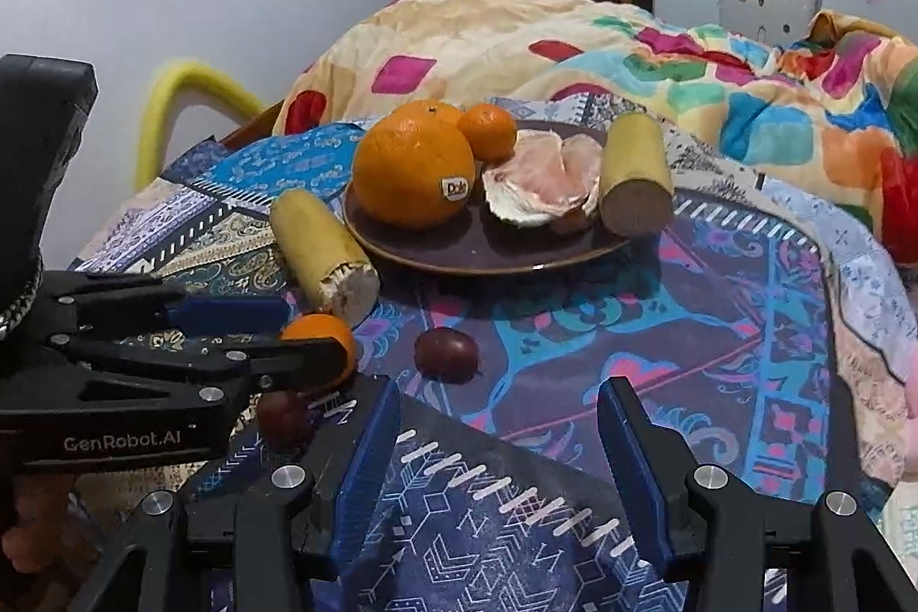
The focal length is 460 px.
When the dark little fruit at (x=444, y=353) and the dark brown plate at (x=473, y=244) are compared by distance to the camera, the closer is the dark little fruit.
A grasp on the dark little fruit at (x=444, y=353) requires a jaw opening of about 2.7 centimeters.
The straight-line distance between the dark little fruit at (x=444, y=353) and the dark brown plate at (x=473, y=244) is 8.0 centimeters.
